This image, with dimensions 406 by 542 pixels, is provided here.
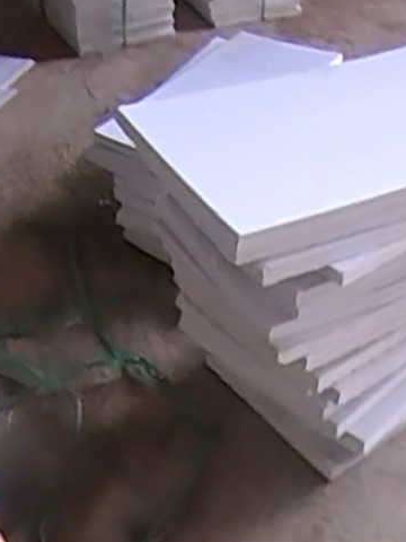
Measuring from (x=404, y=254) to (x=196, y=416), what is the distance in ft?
0.851

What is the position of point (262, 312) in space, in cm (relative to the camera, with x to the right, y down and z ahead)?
(3.7, 2.5, 56.2)

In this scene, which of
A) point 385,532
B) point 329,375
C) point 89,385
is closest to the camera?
point 329,375

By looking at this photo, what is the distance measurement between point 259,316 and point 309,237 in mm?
76

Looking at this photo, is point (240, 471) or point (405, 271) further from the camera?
point (240, 471)

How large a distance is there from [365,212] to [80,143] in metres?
0.618

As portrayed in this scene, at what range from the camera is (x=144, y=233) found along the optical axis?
891mm

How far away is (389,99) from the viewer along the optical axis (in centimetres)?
75.7

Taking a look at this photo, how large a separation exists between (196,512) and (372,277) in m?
0.238

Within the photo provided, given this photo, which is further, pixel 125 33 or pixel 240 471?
pixel 125 33

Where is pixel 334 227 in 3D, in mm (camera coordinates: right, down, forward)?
(77, -26, 518)

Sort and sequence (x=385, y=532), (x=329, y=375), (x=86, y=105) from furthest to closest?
(x=86, y=105), (x=385, y=532), (x=329, y=375)

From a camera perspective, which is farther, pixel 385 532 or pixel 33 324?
pixel 33 324

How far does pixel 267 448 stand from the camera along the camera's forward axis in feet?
2.389

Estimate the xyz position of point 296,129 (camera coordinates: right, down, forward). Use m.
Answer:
(0.091, -0.138, 0.846)

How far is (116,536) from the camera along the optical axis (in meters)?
0.677

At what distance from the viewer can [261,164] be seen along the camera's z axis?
2.950 ft

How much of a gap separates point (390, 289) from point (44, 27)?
1037mm

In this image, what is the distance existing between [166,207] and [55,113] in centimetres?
56.8

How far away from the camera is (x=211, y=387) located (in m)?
0.777

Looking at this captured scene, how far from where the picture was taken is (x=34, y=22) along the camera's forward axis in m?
1.448

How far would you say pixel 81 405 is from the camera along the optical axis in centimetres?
75.8

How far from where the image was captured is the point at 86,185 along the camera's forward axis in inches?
39.33
